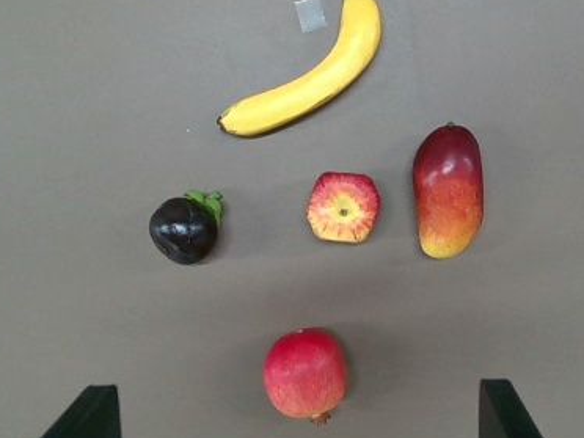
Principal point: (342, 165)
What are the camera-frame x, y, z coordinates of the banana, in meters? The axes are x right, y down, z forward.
(-0.073, -0.049, 0.557)

